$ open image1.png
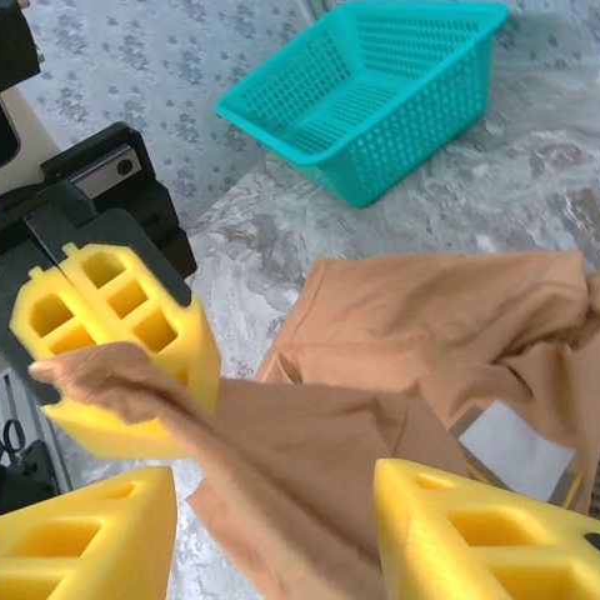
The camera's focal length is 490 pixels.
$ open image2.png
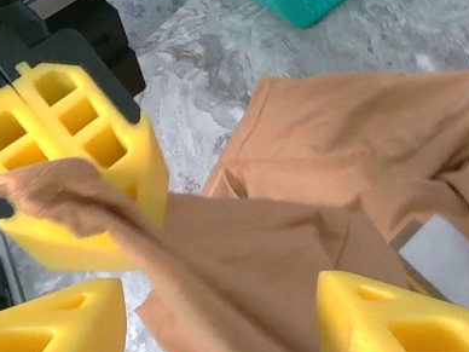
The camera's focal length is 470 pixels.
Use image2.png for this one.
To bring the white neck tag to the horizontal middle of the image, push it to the left.
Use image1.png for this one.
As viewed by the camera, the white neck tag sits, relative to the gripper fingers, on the right.
